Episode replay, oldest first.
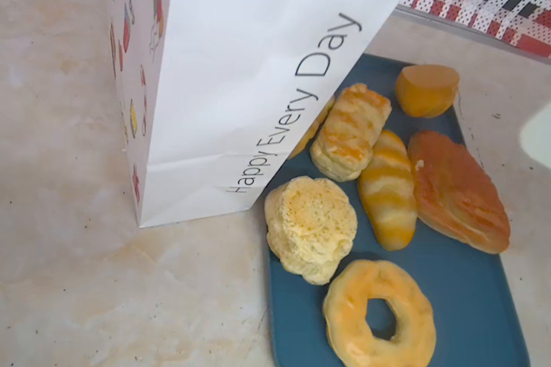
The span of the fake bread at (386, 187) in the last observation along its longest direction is 5 inches.
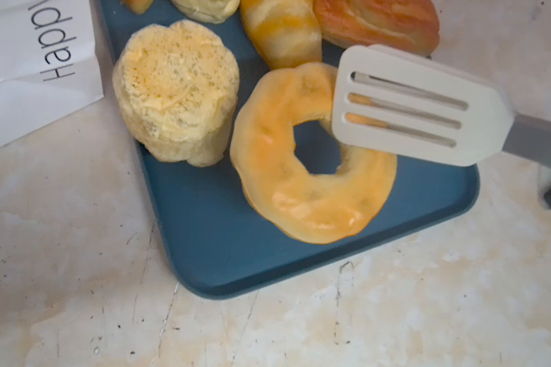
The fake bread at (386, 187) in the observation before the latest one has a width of 2 inches.
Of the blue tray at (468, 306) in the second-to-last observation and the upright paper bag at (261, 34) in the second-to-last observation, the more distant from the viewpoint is the blue tray.
